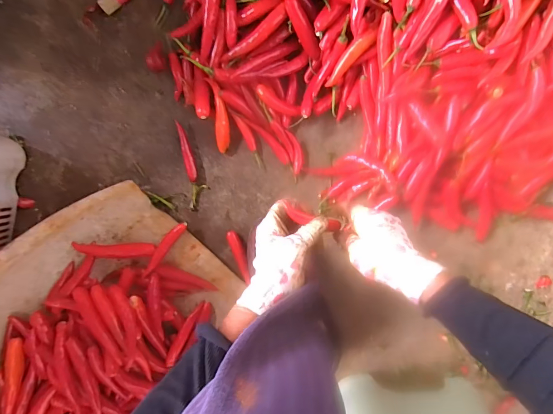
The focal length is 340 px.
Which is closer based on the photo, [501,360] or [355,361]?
[501,360]

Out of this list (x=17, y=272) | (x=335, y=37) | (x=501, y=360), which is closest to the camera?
(x=501, y=360)

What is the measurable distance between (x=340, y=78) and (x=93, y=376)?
1.769ft

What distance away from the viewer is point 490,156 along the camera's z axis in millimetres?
470

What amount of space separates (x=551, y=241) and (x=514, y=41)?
0.31 m

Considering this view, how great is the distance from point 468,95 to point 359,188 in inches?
7.45

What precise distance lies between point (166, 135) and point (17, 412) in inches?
17.71

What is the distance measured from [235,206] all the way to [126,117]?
217 mm

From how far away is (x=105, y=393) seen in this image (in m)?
0.51

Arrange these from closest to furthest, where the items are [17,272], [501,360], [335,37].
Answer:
[501,360] → [335,37] → [17,272]

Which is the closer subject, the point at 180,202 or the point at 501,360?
the point at 501,360

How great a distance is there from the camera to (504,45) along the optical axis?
39.3 cm

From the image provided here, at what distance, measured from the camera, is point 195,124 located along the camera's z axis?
540 mm

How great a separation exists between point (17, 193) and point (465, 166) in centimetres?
67.4

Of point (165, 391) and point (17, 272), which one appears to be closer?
point (165, 391)

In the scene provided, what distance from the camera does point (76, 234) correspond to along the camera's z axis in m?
0.52

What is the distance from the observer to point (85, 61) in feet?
1.78

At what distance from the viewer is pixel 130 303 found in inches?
19.99

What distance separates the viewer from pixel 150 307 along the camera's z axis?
1.714ft

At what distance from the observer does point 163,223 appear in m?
0.55

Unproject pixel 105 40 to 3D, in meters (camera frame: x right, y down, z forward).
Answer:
(-0.257, -0.253, 0.537)

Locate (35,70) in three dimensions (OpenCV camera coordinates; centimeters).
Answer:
(-36.6, -20.9, 54.9)

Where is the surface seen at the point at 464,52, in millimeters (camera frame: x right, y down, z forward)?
(233, -191, 411)
